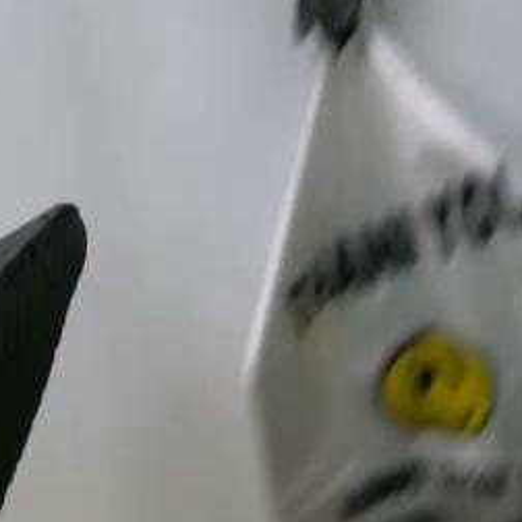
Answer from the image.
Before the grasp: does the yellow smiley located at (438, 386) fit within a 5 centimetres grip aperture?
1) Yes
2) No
2)
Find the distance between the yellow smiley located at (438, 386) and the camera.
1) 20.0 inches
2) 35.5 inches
1)
